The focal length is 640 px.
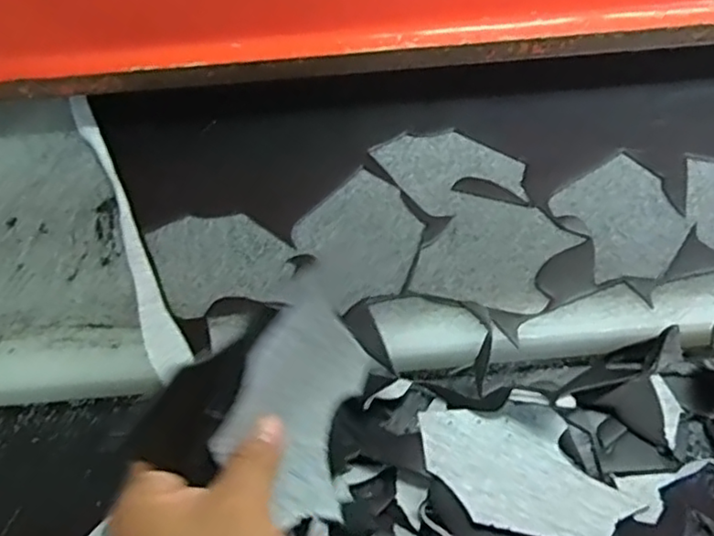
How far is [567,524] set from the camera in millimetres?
392

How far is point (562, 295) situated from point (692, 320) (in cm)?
9.3

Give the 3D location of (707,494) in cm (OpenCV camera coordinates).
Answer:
(22.6, 14.6, 41.8)

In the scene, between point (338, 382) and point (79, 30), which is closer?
point (338, 382)

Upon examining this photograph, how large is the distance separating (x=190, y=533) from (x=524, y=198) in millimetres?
386

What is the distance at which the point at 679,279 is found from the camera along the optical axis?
487 mm

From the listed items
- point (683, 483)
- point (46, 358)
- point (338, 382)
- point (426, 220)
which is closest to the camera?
point (338, 382)

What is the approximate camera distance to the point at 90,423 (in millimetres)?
476

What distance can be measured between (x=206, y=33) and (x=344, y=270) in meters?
0.25

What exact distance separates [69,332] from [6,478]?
107 millimetres

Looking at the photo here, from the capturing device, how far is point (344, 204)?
1.796 feet

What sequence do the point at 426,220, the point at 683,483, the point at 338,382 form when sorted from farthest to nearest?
the point at 426,220 > the point at 683,483 > the point at 338,382

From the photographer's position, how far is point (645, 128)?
580 millimetres

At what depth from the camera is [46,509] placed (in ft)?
1.44

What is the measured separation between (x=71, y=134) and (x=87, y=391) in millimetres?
266

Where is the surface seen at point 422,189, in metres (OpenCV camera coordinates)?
(0.058, -0.069, 0.555)

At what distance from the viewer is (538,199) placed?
21.42 inches

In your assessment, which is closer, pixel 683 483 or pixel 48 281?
pixel 683 483

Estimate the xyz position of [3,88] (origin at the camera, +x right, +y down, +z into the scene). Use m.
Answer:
(-0.317, -0.161, 0.564)

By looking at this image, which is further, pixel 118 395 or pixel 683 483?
pixel 118 395

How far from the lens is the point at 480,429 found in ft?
1.47

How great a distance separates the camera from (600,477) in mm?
434

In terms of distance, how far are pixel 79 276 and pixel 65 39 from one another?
210 millimetres
